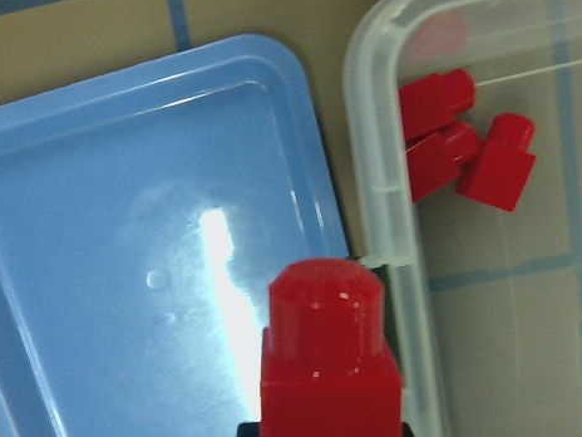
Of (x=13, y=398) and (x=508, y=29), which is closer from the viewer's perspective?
(x=508, y=29)

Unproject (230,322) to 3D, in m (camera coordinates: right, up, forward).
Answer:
(-0.044, -0.074, 0.413)

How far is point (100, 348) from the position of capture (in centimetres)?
41.6

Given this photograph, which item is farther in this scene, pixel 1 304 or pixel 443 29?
pixel 1 304

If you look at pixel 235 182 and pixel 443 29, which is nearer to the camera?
pixel 443 29

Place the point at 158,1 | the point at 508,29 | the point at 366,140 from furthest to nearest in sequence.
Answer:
the point at 158,1, the point at 508,29, the point at 366,140

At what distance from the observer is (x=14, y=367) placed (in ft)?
1.32

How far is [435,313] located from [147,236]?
0.21m

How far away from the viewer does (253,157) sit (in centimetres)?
39.6

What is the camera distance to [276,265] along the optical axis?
1.336 ft

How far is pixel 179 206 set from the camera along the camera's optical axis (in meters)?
0.40

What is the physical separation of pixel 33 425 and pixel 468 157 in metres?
0.35

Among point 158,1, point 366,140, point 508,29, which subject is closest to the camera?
point 366,140

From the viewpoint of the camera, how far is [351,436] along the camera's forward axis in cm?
12.2

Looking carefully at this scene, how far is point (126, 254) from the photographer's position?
40.6 centimetres

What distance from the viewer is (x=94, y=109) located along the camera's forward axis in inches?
14.70

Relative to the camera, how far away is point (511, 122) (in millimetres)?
368

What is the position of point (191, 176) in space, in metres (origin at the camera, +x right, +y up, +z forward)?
(-0.068, 0.029, 0.398)

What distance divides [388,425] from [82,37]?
34.5 centimetres

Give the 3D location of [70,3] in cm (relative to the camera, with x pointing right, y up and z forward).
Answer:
(-14.2, 13.9, 38.0)

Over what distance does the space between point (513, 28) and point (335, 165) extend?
0.14m

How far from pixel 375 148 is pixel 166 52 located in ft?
0.69

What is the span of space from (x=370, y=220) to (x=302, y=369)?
0.12 m
